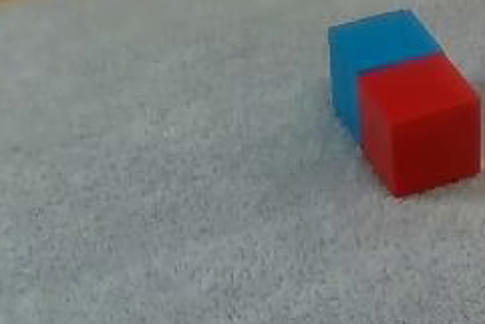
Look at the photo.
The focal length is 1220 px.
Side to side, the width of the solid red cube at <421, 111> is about 5.2 centimeters.
